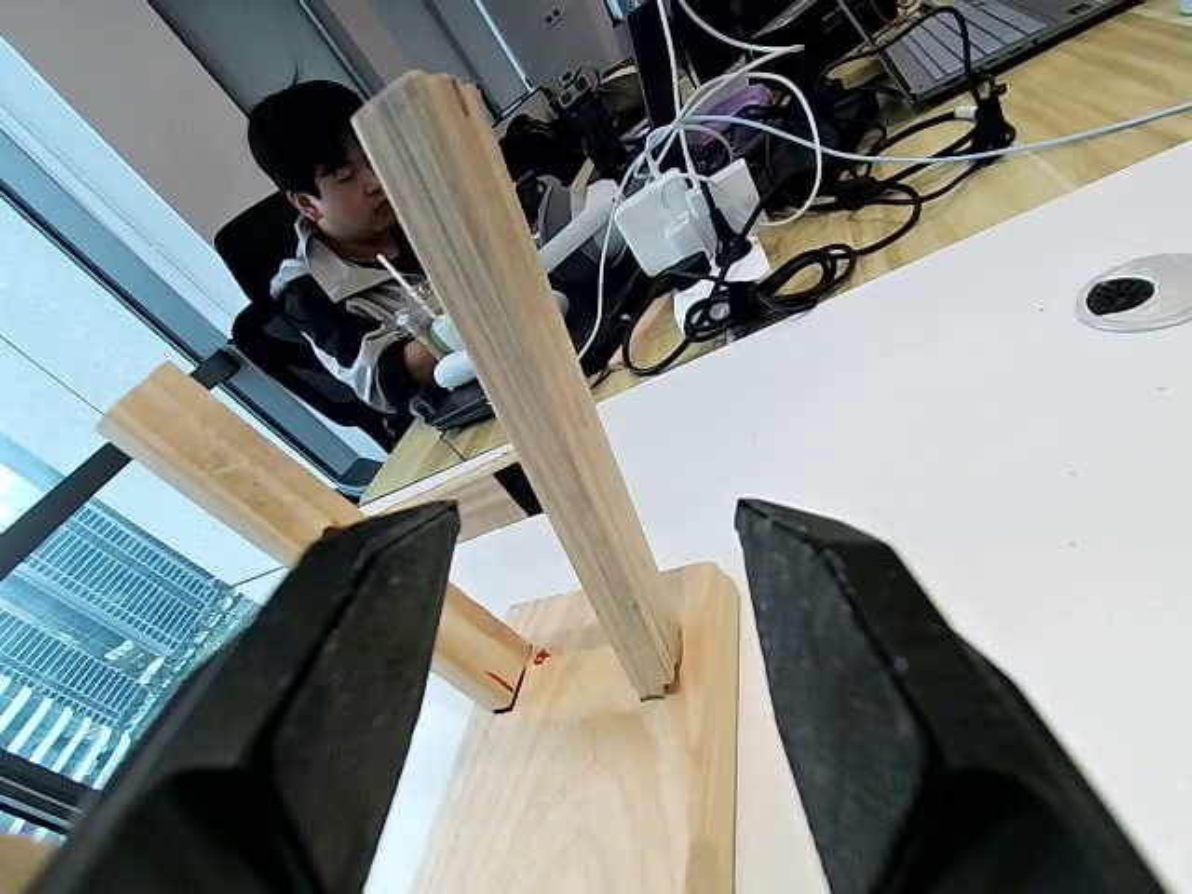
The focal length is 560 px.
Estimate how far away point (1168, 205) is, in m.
0.297
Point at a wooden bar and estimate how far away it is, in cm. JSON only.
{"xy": [440, 168], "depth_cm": 13.6}
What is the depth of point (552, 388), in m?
0.170
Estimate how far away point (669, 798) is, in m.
0.204
